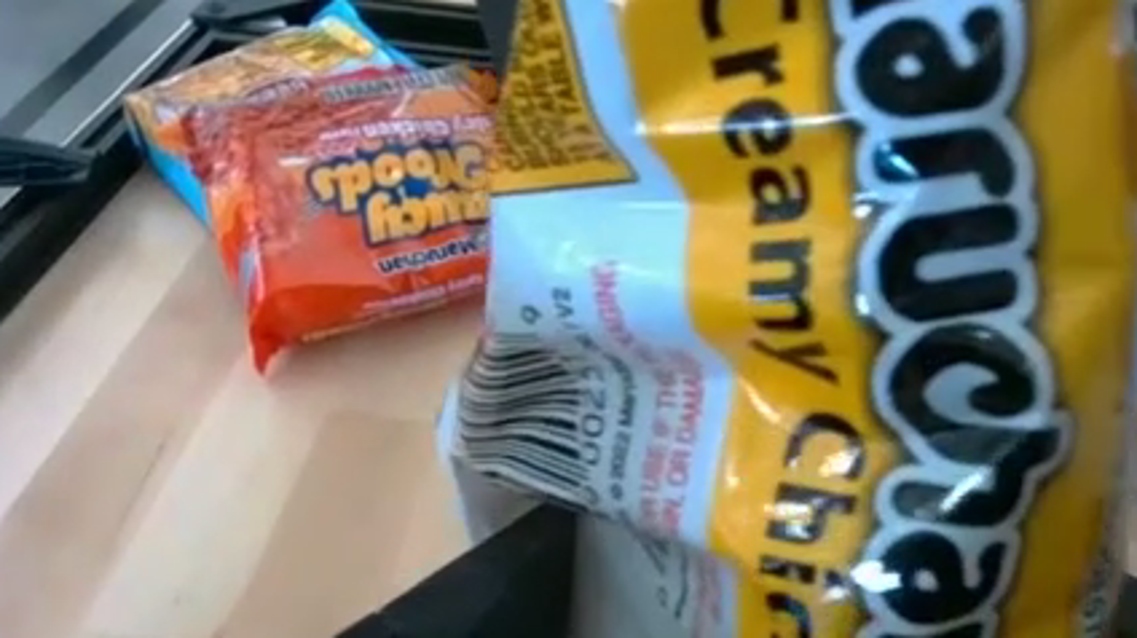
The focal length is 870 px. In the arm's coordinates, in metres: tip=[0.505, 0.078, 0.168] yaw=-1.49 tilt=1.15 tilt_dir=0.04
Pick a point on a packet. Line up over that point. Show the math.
Packet: at (894, 355)
Going straight down, the gripper lands at: (766, 540)
Error right in the image: about 0.002 m
Error up in the image: about -0.016 m (measured in the arm's xy plane; from this camera angle, the point appears above the landing spot)
Image right, in the arm's axes = (cos(yaw), sin(yaw)) = (cos(-1.49), sin(-1.49)) = (0.081, -0.997)
Image up, in the arm's axes = (-sin(yaw), cos(yaw)) = (0.997, 0.081)
Move = error right * image right + error up * image up = 0.002 * (0.081, -0.997) + (-0.016) * (0.997, 0.081) = (-0.016, -0.003) m
Target = tip + move = (0.505, 0.078) + (-0.016, -0.003) = (0.489, 0.075) m
Distance to move = sqrt((-0.016)^2 + (-0.003)^2) = 0.016 m
Lined up already (within 0.02 m)? 0.016 < 0.02, so yes
